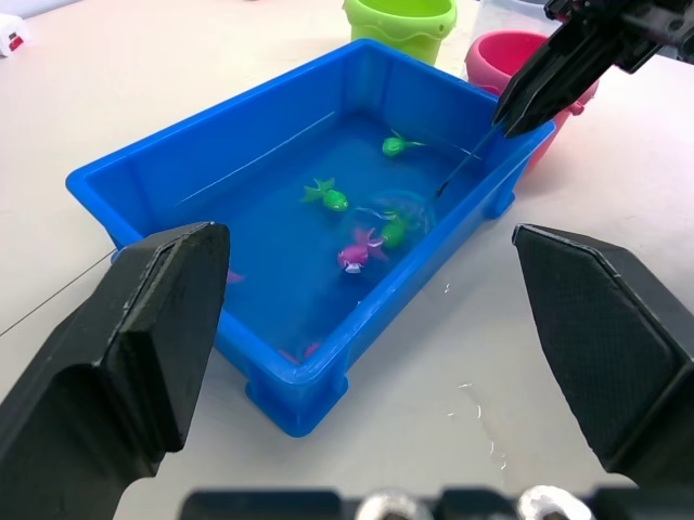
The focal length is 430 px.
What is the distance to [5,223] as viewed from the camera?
0.964 ft

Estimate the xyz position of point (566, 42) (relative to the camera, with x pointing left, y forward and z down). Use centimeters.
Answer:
(-12.1, 23.2, -11.9)

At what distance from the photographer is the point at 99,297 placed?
0.061 m

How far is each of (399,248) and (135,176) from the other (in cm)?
18.2

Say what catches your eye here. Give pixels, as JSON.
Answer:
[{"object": "pink bucket", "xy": [521, 65]}]

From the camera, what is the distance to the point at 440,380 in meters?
0.253

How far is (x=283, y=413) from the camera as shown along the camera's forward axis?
0.220 metres

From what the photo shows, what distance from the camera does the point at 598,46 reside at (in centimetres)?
22.0

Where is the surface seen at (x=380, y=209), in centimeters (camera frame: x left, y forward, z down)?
(-2.4, 32.9, -3.7)

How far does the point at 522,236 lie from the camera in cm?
9.8

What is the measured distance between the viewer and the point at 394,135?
39.7 cm

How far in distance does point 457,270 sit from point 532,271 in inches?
8.41

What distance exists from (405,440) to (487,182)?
0.162 m

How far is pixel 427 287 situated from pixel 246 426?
0.477 ft

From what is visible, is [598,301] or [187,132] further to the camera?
[187,132]

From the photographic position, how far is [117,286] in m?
0.063

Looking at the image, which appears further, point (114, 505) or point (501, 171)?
point (501, 171)

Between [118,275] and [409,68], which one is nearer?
[118,275]
